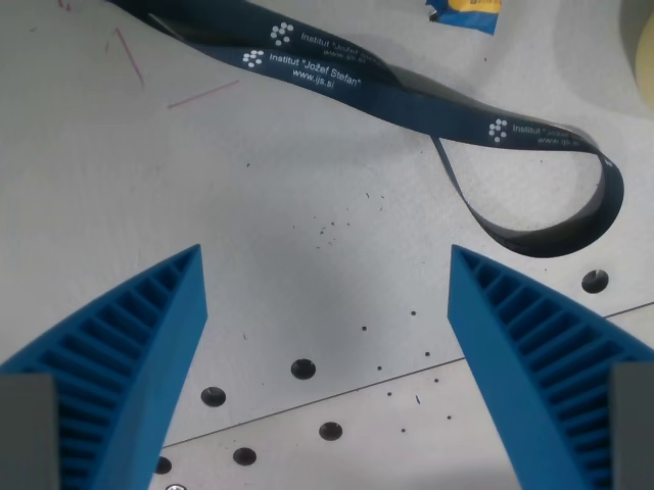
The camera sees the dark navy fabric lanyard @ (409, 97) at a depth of 34.7 cm.
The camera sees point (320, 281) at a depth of 41.8 cm.
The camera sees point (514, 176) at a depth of 38.9 cm.
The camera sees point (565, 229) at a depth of 40.5 cm.
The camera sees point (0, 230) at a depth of 39.6 cm.
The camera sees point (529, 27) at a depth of 35.2 cm.
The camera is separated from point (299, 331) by 43.5 cm.
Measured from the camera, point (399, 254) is 41.1 cm away.
